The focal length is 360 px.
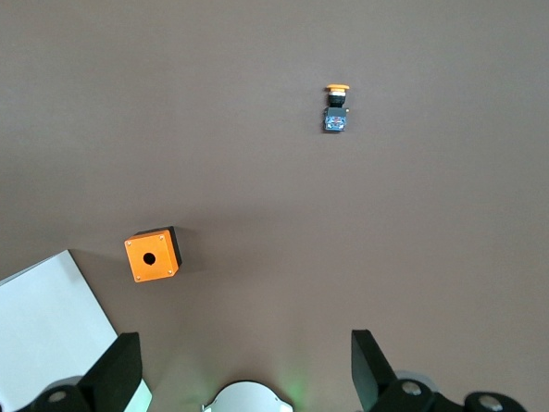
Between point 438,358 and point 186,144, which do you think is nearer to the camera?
point 186,144

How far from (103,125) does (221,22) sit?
0.277m

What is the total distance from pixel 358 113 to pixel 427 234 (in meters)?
0.263

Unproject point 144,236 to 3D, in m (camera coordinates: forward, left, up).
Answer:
(0.621, 0.226, -0.053)

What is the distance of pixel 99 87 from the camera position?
2.055 feet

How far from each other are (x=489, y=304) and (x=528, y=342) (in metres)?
0.120

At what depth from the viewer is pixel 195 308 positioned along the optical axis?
70.3 cm

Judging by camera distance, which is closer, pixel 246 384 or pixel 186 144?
pixel 186 144

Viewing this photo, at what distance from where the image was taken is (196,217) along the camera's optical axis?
670mm

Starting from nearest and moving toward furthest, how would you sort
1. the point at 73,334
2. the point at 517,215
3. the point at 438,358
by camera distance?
the point at 73,334 → the point at 517,215 → the point at 438,358

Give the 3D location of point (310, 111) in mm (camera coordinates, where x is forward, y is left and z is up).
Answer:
(637, -64, 168)

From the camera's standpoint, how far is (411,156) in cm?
65.3

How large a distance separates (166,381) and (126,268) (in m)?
0.256

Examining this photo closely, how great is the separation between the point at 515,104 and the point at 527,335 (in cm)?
45.6

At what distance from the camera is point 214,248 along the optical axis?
0.681 metres

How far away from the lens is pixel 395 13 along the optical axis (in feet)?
1.993

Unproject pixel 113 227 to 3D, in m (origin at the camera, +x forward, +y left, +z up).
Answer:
(0.671, 0.305, -0.040)

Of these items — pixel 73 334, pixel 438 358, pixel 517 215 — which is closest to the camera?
pixel 73 334

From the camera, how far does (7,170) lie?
651 mm

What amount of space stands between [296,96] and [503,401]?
0.591 m

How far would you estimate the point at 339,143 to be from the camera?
64.7cm

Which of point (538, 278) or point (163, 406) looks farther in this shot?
point (163, 406)

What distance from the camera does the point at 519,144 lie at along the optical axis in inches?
25.58
